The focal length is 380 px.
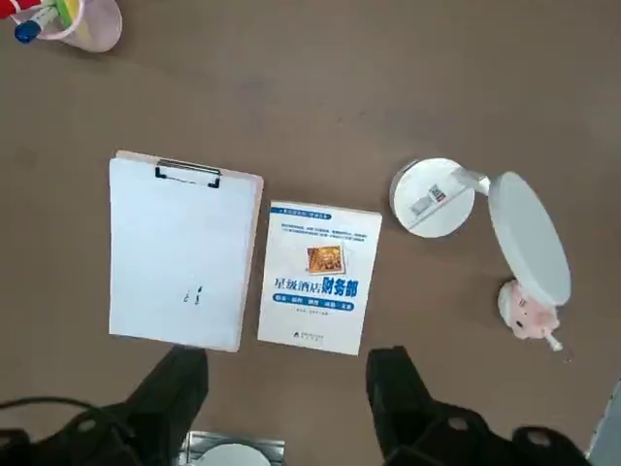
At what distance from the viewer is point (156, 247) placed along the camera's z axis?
596 millimetres

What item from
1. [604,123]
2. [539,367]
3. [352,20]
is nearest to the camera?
[352,20]

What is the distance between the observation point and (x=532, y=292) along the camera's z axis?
28.4cm

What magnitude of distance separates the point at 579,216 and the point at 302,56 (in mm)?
492

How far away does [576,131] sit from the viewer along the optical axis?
54.9cm

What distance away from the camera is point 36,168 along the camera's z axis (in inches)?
22.27

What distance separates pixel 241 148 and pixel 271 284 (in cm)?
21.9

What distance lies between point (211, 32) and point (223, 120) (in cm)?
11.7

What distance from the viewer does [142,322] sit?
639mm

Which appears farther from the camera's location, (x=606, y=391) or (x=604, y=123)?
(x=606, y=391)

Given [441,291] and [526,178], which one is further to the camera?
[441,291]

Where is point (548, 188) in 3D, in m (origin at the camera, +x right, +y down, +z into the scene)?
(0.362, -0.074, 0.574)

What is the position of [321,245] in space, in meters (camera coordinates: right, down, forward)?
(0.013, 0.013, 0.584)

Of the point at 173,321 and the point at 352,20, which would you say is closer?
the point at 352,20

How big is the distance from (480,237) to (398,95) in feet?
0.84

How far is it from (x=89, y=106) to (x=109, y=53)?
0.08 metres

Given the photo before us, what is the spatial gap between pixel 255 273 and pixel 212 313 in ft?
0.34

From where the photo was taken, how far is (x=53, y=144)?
1.822 ft

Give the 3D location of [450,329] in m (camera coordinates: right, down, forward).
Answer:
(0.236, 0.159, 0.644)

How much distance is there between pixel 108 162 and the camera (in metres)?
0.56

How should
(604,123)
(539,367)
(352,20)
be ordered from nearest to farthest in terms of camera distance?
(352,20) → (604,123) → (539,367)

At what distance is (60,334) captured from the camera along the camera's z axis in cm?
64.7

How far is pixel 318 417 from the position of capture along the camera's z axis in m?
0.70
